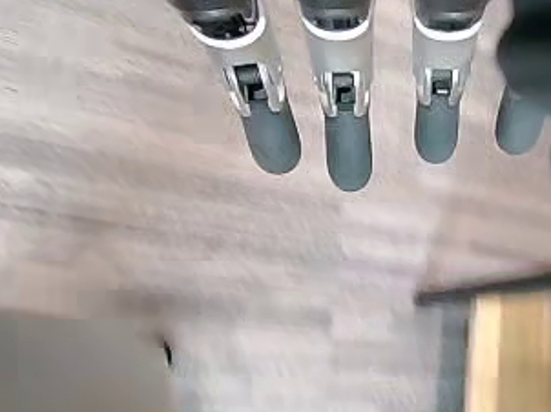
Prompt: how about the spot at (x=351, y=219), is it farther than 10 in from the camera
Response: yes

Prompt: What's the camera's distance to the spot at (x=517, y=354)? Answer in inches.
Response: about 19.9 in

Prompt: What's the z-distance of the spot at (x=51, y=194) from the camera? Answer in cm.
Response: about 55.4 cm

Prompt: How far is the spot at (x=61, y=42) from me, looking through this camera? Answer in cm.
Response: about 58.3 cm

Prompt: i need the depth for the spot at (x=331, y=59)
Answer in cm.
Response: about 14.1 cm

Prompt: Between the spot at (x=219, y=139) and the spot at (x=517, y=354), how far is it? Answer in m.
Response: about 0.377 m

